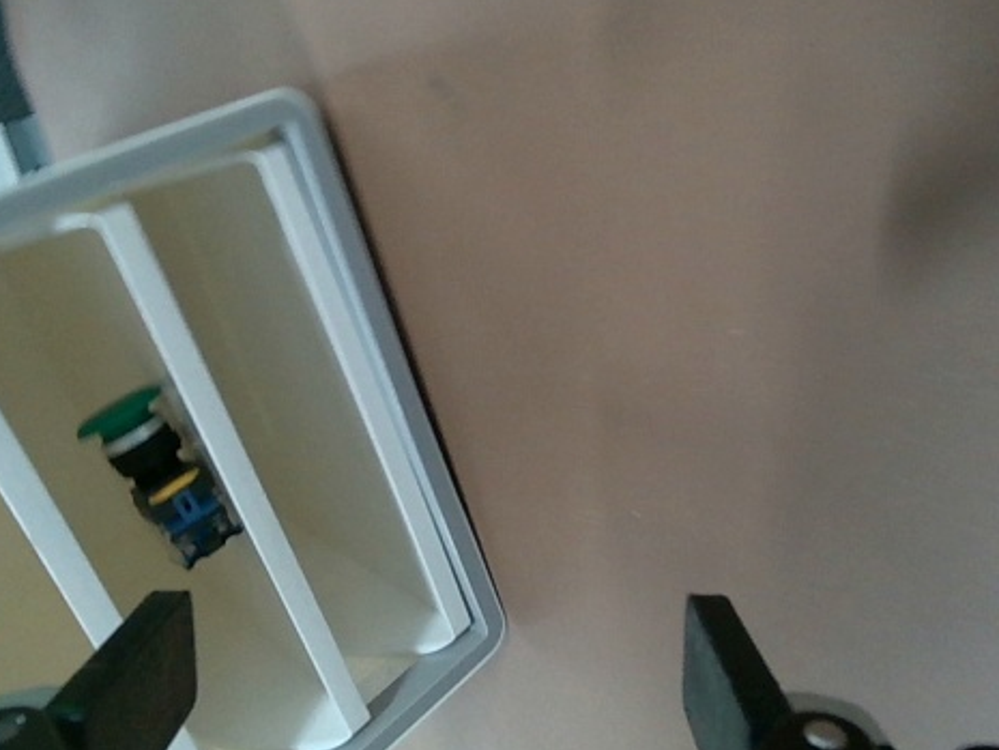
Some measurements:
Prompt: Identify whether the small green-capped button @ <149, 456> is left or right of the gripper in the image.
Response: left

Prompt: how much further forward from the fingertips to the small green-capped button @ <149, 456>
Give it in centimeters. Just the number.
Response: 20.5

